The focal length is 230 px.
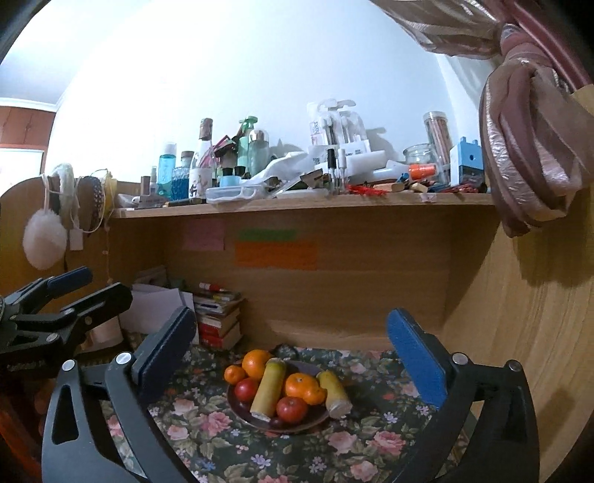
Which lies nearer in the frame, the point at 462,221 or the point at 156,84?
the point at 462,221

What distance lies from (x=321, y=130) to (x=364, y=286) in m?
0.353

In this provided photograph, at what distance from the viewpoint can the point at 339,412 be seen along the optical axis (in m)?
0.265

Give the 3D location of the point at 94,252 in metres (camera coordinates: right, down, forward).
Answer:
(-0.458, 0.014, 0.390)

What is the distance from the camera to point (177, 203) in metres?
0.357

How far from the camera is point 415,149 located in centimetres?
32.3

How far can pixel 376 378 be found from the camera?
39.7cm

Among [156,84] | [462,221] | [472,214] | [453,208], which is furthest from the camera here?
[156,84]

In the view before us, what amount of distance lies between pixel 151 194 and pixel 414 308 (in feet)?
2.146

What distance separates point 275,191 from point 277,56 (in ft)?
1.634

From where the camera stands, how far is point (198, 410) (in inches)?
11.63

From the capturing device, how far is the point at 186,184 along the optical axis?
39.2 centimetres

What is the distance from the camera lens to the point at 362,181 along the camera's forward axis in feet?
1.038

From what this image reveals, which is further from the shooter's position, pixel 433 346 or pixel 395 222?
pixel 395 222

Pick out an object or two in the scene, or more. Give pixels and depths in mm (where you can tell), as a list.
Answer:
- floral cloth (371, 446)
- tied curtain (527, 149)
- dark round plate (317, 418): 281 mm
- cluttered shelf (304, 203): 290 mm

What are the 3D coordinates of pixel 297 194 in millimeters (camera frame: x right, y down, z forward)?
(9, -67, 294)

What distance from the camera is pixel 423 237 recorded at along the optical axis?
443 mm

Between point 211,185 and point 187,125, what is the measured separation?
382 mm
